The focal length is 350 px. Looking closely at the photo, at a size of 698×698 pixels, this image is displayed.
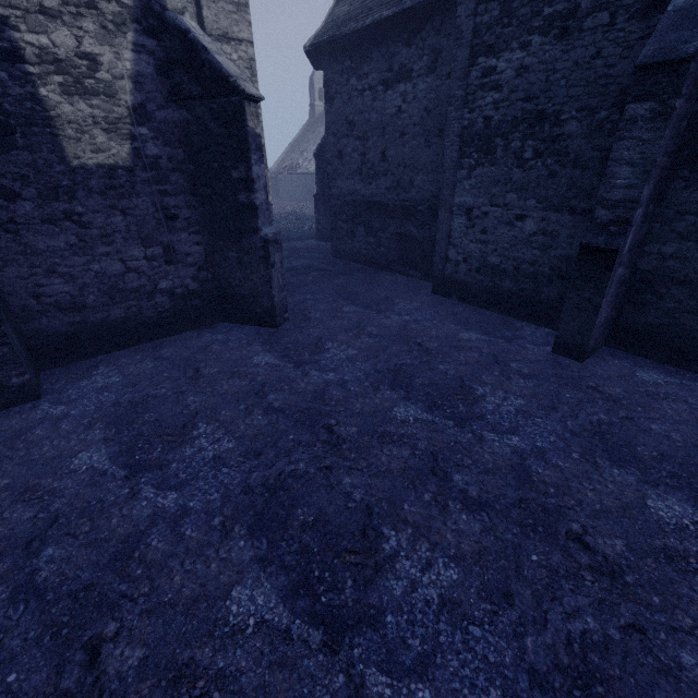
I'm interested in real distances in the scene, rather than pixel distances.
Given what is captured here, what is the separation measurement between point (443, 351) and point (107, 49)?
8278 mm

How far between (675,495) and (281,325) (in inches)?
303

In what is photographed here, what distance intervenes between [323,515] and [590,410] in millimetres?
4565

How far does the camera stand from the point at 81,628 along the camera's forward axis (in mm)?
3113

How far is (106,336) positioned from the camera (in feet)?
25.0

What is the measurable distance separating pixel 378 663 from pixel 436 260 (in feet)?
30.5

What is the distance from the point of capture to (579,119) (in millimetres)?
6645

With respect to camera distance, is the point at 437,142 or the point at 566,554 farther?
the point at 437,142

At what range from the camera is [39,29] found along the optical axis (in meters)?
5.54

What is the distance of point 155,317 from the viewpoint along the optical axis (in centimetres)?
810

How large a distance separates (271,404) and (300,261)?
9949 mm

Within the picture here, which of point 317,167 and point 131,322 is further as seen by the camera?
point 317,167

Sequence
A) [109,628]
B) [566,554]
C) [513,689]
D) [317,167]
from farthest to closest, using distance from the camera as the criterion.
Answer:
[317,167] → [566,554] → [109,628] → [513,689]

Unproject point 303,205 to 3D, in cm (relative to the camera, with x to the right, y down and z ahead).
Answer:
(-432, -1369, 3331)

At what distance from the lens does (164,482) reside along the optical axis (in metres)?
4.54

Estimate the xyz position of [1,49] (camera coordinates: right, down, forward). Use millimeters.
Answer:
(-5342, -4604, 5367)

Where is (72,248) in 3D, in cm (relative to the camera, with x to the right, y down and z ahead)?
(-533, -195, 673)

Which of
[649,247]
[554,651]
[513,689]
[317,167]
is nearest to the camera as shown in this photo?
[513,689]

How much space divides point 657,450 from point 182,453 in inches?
261

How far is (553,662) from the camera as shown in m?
2.83

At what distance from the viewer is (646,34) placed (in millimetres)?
5645

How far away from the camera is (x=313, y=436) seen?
5.23 meters

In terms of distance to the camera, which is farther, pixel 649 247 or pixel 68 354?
pixel 68 354
